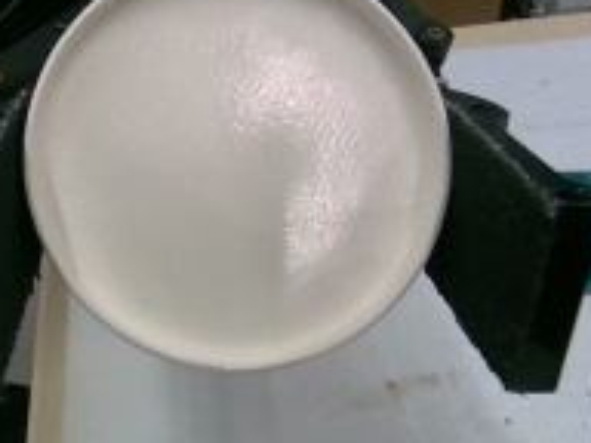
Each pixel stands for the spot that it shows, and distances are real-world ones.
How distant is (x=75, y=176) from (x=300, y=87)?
1.38 inches

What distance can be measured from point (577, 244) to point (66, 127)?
0.217ft

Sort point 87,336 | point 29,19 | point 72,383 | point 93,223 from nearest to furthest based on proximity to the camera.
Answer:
point 93,223
point 29,19
point 72,383
point 87,336

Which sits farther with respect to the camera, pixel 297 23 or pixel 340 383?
pixel 340 383

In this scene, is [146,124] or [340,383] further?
[340,383]

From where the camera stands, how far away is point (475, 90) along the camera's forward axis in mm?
525

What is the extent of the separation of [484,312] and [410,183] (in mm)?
20

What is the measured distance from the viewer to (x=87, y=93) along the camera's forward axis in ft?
0.304

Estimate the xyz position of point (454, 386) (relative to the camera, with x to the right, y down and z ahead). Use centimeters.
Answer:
(6.5, 6.9, 30.6)

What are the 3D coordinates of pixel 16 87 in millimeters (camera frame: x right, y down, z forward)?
(-63, -30, 142)

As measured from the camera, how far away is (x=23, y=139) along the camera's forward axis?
0.092 metres

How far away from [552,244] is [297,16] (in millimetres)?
46

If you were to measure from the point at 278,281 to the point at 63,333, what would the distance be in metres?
0.252

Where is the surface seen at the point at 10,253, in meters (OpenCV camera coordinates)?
(-0.039, 0.005, 0.087)

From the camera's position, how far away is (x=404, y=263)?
0.320ft

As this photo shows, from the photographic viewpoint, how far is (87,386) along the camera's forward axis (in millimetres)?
294

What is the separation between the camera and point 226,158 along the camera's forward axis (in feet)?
0.316

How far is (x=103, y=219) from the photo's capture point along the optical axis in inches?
3.64

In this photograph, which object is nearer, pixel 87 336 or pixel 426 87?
pixel 426 87

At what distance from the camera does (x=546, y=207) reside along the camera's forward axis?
3.19 inches

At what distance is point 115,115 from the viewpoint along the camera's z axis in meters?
0.094

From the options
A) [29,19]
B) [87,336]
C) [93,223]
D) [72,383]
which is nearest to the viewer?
[93,223]
